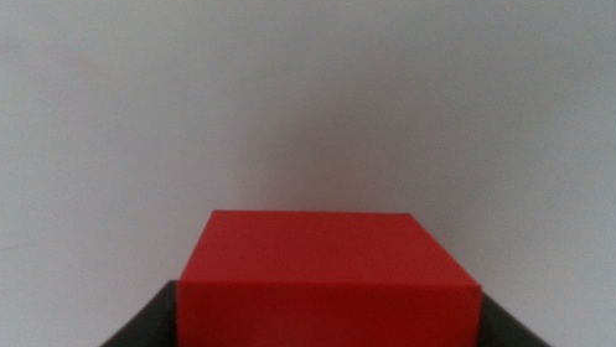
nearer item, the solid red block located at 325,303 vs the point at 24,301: The solid red block located at 325,303
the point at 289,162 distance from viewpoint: 14.9 centimetres
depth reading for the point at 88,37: 14.3 centimetres
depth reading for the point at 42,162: 14.8 centimetres
